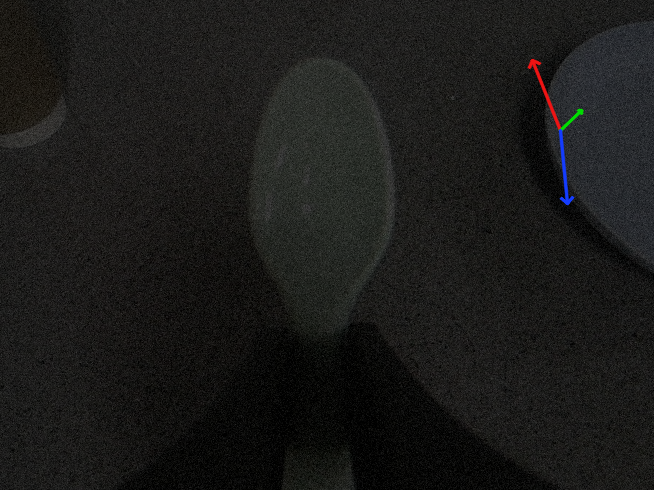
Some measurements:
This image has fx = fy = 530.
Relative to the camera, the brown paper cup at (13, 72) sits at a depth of 31cm.
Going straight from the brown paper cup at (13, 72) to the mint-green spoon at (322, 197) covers 28cm.
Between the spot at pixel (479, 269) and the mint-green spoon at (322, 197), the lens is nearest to the mint-green spoon at (322, 197).
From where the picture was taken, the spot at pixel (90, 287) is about 31cm away.
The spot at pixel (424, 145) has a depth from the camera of 36cm.
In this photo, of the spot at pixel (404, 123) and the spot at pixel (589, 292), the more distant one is the spot at pixel (404, 123).
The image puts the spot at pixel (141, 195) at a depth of 34cm.
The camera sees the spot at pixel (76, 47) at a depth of 41cm.
